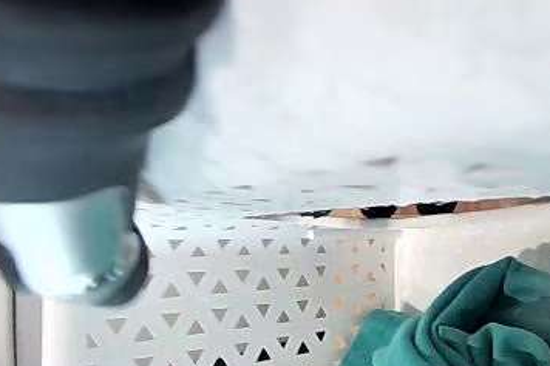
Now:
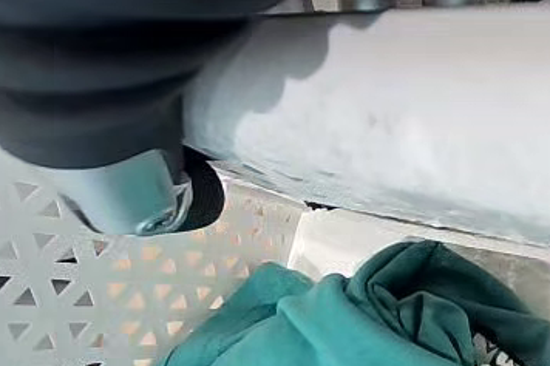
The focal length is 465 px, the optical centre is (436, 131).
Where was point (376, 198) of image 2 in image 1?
moved
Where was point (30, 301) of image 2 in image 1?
out of view
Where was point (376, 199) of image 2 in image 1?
moved
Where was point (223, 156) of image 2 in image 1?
on the gripper
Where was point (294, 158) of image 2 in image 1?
moved
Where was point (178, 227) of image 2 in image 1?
on the gripper
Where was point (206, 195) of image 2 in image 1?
on the gripper
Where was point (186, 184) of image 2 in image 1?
on the gripper
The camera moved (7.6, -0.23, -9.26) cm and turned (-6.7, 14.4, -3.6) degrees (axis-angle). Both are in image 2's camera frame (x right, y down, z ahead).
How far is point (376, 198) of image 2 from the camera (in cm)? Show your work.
Match in image 1: it moved, so can't triangulate
Depth ≈ 7.7 cm
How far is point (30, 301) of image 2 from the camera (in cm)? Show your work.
Match in image 1: out of view, so can't triangulate
Depth ≈ 14.8 cm
